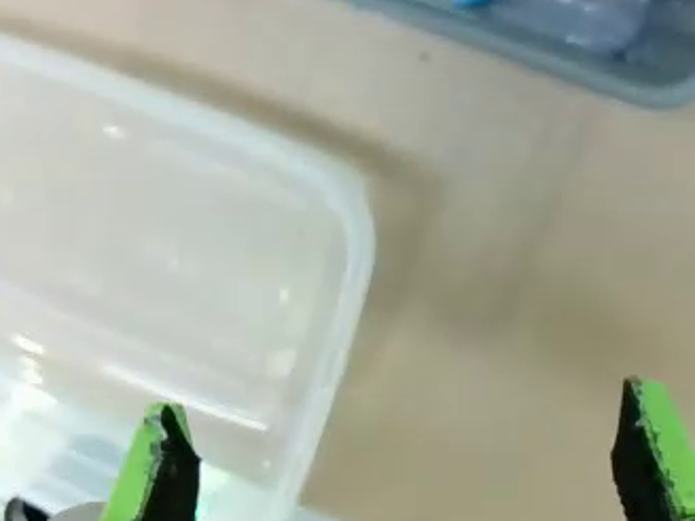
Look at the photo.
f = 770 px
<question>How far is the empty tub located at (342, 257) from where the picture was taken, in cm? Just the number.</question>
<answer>38.6</answer>
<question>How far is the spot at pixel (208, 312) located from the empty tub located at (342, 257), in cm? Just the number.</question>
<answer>8.2</answer>
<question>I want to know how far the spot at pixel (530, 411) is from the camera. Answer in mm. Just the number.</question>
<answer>390</answer>
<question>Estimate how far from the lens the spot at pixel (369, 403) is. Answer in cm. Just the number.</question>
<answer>40.7</answer>
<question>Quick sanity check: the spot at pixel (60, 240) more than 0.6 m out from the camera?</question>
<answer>no</answer>
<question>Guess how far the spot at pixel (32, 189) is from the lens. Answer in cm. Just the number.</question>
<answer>41.4</answer>
